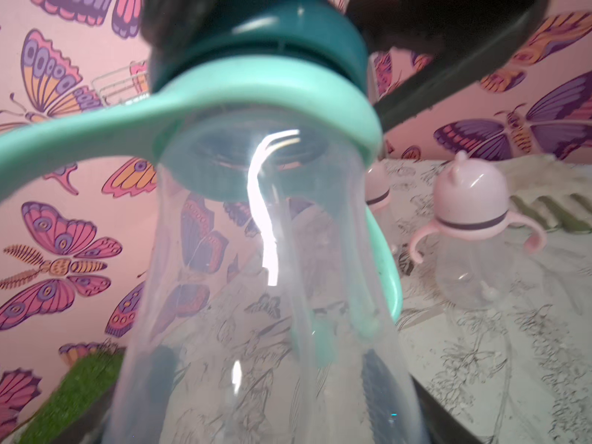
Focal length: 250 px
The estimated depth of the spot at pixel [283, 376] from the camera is 7.5 centimeters.
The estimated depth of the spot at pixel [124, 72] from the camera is 43.8 centimeters.
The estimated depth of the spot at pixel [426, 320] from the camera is 36.8 centimeters.
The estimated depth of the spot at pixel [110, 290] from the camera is 48.7 centimeters.
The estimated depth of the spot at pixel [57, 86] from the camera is 38.4 centimeters.
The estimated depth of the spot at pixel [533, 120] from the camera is 58.0 centimeters.
